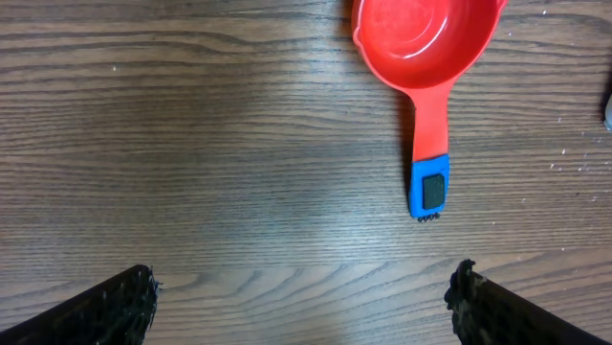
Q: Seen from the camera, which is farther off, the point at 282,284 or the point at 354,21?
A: point at 282,284
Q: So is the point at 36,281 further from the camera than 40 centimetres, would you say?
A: Nope
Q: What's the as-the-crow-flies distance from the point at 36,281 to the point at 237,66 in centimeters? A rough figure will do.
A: 21
